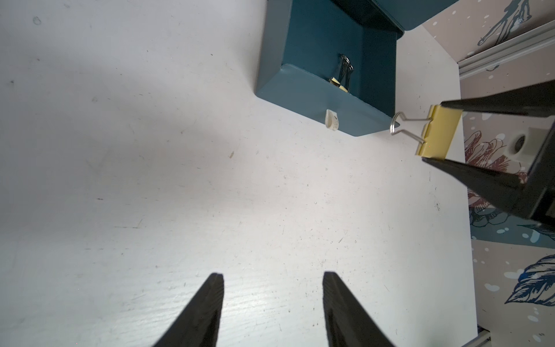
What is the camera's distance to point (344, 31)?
0.319 m

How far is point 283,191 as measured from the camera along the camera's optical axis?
0.774 ft

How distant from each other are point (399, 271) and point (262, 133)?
32.9 cm

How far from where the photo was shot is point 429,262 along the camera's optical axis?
1.303ft

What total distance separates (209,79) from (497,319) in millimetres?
858

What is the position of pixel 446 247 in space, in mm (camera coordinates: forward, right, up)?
(444, 395, -168)

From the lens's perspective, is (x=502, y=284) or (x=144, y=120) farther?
(x=502, y=284)

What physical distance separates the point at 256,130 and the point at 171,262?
5.84 inches

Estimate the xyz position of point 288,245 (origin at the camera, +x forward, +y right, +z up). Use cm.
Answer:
(23.1, 1.7, -8.4)

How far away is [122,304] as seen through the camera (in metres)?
0.151

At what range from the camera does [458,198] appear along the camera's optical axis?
503 millimetres

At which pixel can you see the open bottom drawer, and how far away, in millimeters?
(314, 96), 217 millimeters

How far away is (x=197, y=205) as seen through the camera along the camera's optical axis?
7.30 inches

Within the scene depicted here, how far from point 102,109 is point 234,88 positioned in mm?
119

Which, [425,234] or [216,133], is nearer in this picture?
[216,133]

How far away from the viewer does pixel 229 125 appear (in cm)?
21.0

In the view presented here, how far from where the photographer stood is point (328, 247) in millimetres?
263

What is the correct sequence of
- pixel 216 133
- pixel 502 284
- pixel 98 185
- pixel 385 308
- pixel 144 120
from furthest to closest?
pixel 502 284, pixel 385 308, pixel 216 133, pixel 144 120, pixel 98 185
